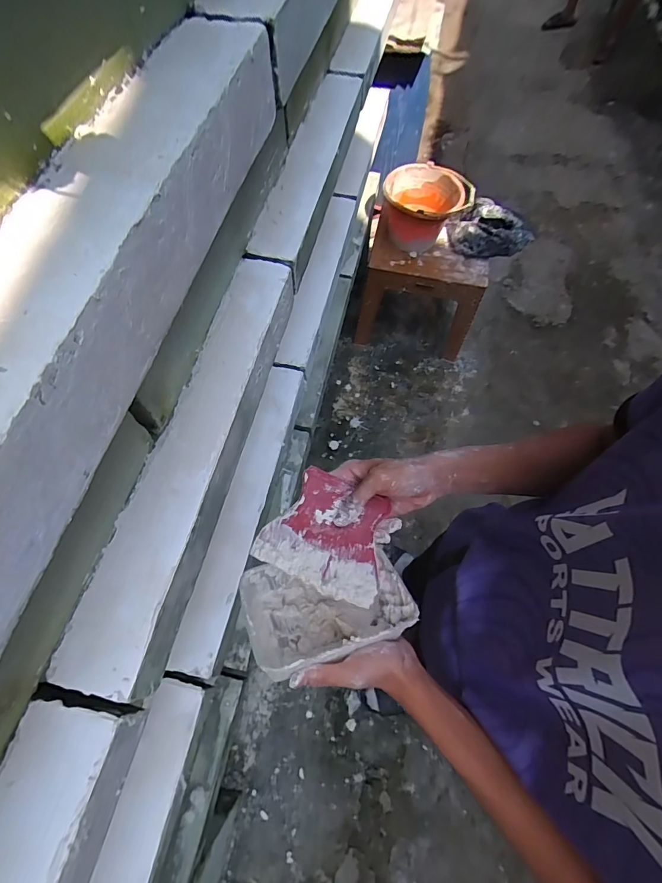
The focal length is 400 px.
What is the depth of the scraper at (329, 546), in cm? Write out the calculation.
Opposite edges: (256, 537), (378, 592)
Real span ≈ 13.2 cm
Span in the image = √((378 − 256)² + (592 − 537)²) = 134 px
Distance from the camera = focal length × real span / span in the image = 400 × 13.2 / 134 = 39.4 cm
